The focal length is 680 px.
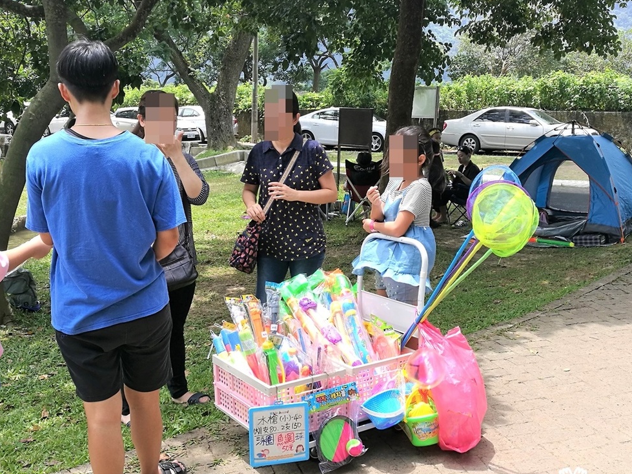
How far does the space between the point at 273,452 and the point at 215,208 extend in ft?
29.5

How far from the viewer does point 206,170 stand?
1748 centimetres

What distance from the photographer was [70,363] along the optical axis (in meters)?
2.59

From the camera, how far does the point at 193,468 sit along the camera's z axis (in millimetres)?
3410

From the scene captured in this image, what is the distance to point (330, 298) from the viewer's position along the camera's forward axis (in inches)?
147

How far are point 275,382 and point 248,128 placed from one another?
2575 cm

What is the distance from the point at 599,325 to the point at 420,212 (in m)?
2.52

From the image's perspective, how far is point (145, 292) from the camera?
2.63 m

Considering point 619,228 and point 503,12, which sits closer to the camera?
point 619,228

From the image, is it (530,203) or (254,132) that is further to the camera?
(254,132)

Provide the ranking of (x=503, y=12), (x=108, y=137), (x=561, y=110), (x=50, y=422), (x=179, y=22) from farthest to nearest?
(x=561, y=110) > (x=503, y=12) > (x=179, y=22) > (x=50, y=422) > (x=108, y=137)

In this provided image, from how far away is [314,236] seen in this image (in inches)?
157

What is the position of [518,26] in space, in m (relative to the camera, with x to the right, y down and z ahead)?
(3.24, -3.37, 11.11)

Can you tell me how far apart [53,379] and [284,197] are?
2.24 metres

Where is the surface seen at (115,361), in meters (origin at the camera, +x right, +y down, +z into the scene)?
(-0.79, 0.49, 2.65)

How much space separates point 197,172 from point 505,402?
7.52 feet

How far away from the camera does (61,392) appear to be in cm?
443

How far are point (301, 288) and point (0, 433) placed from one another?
1926 millimetres

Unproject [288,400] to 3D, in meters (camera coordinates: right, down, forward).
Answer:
(-0.13, 0.78, 3.26)

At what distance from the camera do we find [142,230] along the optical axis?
2.55 metres

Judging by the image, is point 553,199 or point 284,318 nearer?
point 284,318

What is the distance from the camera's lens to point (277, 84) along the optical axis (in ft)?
12.3

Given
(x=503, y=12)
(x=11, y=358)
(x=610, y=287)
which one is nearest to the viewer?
(x=11, y=358)
